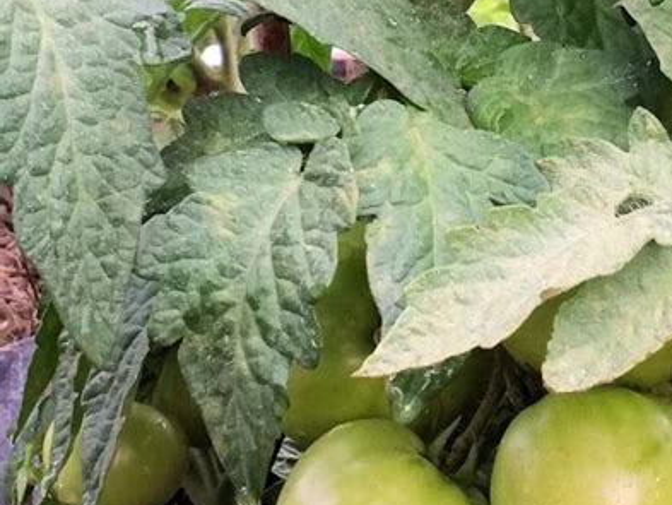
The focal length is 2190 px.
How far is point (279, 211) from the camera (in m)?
0.61
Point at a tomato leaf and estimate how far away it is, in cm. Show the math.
Location: (247, 288)
Endpoints: (243, 504), (267, 144)
Size in pixels = √((267 − 243)² + (504 − 144)²) = 361 px
Real size ≈ 10.0 cm
Depth = focal length × real size / size in pixels = 2190 × 10.0 / 361 = 60.7 cm
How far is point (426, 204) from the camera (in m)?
0.61
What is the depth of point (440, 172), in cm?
61.6
